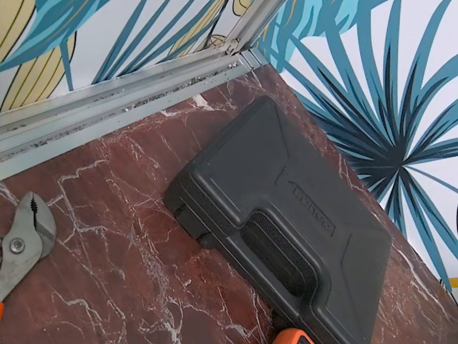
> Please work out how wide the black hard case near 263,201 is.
~22.6 cm
